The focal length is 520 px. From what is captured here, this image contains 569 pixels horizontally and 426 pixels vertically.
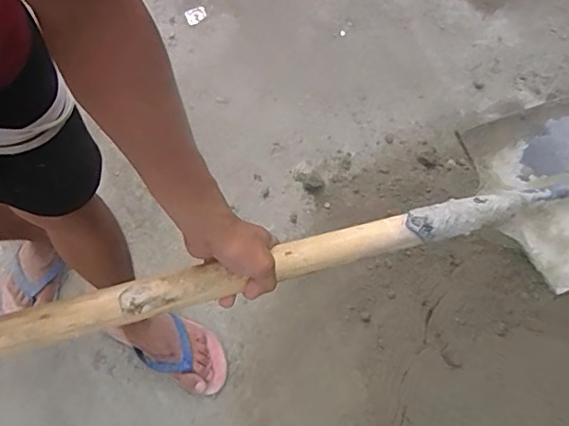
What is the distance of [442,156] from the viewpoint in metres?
1.197

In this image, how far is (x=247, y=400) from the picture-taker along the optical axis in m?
0.975

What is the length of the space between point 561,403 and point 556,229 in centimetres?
39.7

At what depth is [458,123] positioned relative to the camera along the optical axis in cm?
125.4

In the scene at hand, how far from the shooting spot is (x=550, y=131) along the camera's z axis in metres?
0.703

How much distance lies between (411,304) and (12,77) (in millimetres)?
820

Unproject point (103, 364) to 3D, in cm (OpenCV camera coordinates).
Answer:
(-35.3, 29.1, 99.9)

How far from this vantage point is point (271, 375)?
994 millimetres

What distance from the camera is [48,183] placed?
1.857 feet

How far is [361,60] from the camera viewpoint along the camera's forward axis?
1.328m

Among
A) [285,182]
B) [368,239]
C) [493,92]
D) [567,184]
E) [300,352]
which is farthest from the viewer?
[493,92]

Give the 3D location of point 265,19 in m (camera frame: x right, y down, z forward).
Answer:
(-0.057, -0.532, 1.389)

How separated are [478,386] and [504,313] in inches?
5.78

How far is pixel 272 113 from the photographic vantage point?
1251mm

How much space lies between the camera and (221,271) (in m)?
0.509

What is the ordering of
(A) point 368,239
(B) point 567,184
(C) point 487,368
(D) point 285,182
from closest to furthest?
(A) point 368,239 → (B) point 567,184 → (C) point 487,368 → (D) point 285,182

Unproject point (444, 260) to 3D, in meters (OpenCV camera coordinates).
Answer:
(0.307, 0.089, 1.048)

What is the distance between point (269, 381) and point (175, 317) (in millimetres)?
213

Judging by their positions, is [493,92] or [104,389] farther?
[493,92]

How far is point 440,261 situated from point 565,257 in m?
0.426

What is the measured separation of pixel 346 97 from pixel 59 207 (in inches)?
33.23

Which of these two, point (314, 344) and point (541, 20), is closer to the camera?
point (314, 344)

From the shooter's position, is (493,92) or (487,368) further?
(493,92)
